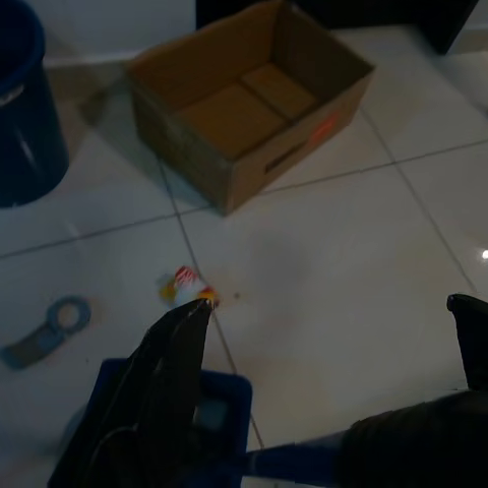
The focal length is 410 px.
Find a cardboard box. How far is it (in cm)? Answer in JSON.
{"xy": [257, 92], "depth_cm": 105.3}
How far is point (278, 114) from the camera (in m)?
1.03
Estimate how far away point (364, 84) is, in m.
0.94
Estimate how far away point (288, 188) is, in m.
0.96
